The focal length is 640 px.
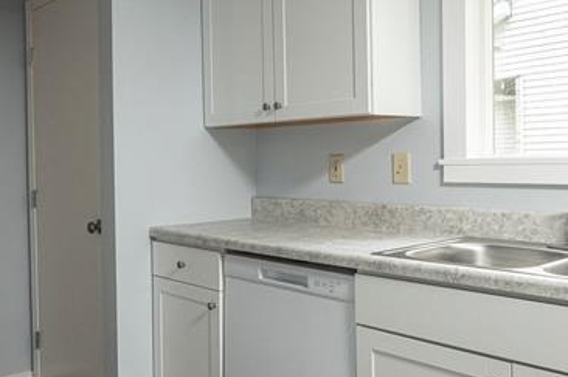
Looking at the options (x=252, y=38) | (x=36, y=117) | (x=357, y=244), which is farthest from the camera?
(x=36, y=117)

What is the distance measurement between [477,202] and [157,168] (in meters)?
1.26

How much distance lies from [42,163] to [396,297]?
7.06ft

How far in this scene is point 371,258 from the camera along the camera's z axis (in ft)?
5.94

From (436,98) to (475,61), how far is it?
18 cm

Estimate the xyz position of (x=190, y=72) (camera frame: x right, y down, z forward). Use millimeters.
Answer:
(-415, -513, 2799)

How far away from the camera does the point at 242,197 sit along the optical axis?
3.00 metres

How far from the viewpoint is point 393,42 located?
7.52ft

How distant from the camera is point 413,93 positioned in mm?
2380

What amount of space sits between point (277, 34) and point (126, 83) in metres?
0.63

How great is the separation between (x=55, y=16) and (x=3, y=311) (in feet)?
5.07

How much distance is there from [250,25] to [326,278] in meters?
1.17

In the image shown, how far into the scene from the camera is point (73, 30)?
294 centimetres

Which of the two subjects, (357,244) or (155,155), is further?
(155,155)

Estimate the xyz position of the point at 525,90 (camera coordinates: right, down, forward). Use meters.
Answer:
(0.82, -0.34, 2.30)

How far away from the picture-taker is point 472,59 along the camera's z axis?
2.32 metres

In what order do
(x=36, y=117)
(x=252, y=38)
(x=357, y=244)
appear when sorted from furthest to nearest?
(x=36, y=117) > (x=252, y=38) > (x=357, y=244)

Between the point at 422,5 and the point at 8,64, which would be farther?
the point at 8,64

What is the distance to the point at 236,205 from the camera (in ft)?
9.78

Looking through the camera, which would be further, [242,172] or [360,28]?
[242,172]

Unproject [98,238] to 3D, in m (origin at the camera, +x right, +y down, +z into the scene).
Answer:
(-0.83, 0.22, 2.81)

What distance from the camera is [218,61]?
2761 millimetres

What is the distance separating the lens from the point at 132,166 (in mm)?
2575
